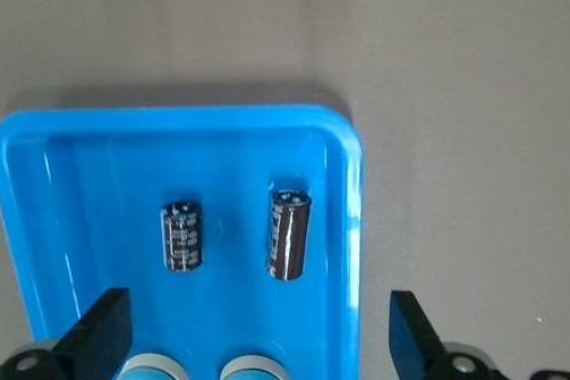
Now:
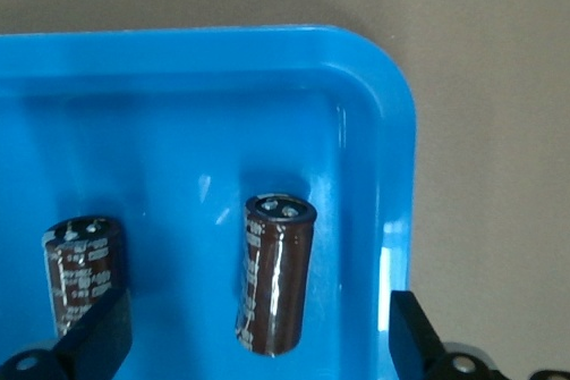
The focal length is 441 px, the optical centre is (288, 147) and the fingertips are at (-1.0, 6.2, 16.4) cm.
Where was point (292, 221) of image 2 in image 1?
[298, 205]
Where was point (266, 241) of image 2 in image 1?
[283, 216]
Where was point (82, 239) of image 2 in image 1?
[182, 214]
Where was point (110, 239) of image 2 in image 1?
[197, 214]
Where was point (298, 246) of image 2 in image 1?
[301, 219]
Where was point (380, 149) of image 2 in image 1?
[343, 170]
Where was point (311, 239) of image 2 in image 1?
[308, 216]
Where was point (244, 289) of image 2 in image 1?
[271, 243]
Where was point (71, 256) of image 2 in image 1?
[178, 223]
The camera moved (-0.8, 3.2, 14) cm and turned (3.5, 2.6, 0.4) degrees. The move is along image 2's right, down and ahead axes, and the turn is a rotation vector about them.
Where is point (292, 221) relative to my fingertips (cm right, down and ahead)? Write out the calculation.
Same point in image 1: (298, 205)
Lens distortion: small, but the shift is too small to rely on once the turn is undone
Depth by eye ≈ 16.4 cm
Right of the camera = (x − centre x) × depth ÷ focal length = (292 − 288) × 16.4 ÷ 441 = 0.1 cm
Down from the camera = (y − centre y) × depth ÷ focal length = (221 − 147) × 16.4 ÷ 441 = 2.8 cm
From the fingertips = (right, down, depth) − fingertips = (0.1, 2.8, 16.4) − (-1.0, 6.2, 16.4) = (1.1, -3.4, 0.0) cm
Between the fingers? no
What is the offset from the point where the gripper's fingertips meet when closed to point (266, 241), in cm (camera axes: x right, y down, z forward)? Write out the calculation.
Same point in image 1: (283, 216)
Lens distortion: small
Without the rotation = (283, 216) rotated by (-3.5, -2.6, -0.4) degrees = (263, 244)
Shift in x = 263 − 266 = -3 px, too small to triangulate
Depth by eye ≈ 16.5 cm
Right of the camera = (x − centre x) × depth ÷ focal length = (266 − 288) × 16.5 ÷ 441 = -0.8 cm
Down from the camera = (y − centre y) × depth ÷ focal length = (241 − 147) × 16.5 ÷ 441 = 3.5 cm
From the fingertips = (right, down, depth) − fingertips = (-0.8, 3.5, 16.5) − (-1.0, 6.2, 16.4) = (0.2, -2.7, 0.1) cm
Between the fingers? no
